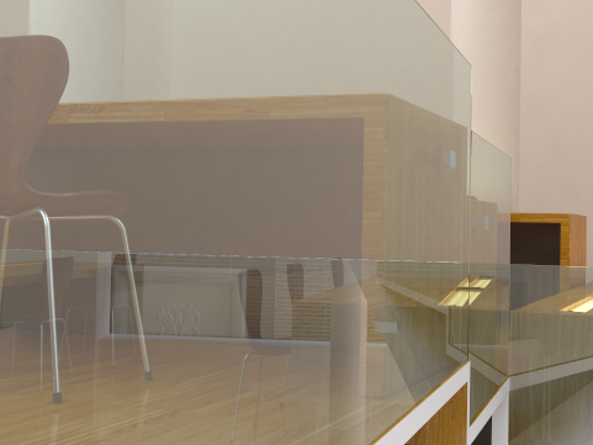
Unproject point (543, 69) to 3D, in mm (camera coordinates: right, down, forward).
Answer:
(1834, -1145, 8293)

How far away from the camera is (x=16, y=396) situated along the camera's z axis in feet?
2.23

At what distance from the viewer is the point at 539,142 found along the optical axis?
8301 millimetres

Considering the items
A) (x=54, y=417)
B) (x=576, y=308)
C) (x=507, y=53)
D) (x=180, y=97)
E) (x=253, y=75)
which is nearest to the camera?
(x=54, y=417)

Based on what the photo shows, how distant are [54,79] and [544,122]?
7859mm

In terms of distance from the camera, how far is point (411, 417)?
2052 millimetres

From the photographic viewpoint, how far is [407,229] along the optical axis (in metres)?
2.01

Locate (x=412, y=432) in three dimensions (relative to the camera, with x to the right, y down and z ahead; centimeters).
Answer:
(21, 39, 207)

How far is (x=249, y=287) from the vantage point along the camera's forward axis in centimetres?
113

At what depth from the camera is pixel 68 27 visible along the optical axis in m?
0.73

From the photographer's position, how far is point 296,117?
1285 millimetres

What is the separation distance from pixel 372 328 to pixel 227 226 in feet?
2.34

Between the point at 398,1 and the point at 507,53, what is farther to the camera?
the point at 507,53

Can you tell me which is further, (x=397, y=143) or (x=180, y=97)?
(x=397, y=143)

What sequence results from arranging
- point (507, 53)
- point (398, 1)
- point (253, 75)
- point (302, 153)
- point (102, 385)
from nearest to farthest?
point (102, 385)
point (253, 75)
point (302, 153)
point (398, 1)
point (507, 53)

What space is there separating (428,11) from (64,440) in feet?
26.7

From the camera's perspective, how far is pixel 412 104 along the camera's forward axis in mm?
2038

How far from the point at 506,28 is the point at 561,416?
3.43m

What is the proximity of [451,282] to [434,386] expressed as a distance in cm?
32

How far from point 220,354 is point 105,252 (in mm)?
277

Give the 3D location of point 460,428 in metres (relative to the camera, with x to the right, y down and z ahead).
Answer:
(0.42, 0.52, 2.85)

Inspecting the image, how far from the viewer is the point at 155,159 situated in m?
0.88

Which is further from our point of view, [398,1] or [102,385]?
[398,1]
